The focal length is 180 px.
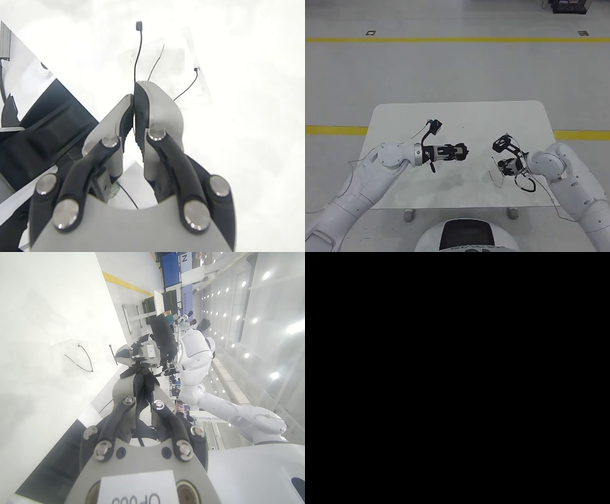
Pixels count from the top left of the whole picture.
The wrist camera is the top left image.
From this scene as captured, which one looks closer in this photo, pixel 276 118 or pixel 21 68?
pixel 276 118

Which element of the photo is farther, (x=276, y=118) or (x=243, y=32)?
(x=276, y=118)

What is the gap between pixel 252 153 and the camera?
264 millimetres

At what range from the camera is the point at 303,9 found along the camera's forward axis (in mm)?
188

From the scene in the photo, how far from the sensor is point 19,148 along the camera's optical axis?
589mm

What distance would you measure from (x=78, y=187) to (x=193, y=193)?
0.043 m

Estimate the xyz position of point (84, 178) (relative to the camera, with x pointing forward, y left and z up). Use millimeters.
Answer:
(73, 28, -20)

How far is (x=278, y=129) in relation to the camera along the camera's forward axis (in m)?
0.246

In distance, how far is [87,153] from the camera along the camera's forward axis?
84 mm

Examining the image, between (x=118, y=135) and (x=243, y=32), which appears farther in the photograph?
(x=243, y=32)

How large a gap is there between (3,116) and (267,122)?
950 millimetres

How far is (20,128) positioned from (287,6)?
793mm

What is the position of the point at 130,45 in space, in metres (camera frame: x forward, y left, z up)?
(0.234, 0.033, 0.119)

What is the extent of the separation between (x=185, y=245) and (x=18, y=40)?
1.341 metres

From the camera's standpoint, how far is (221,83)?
23.5cm

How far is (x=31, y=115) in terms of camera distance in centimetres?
66.3

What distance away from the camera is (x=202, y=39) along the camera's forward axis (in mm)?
216

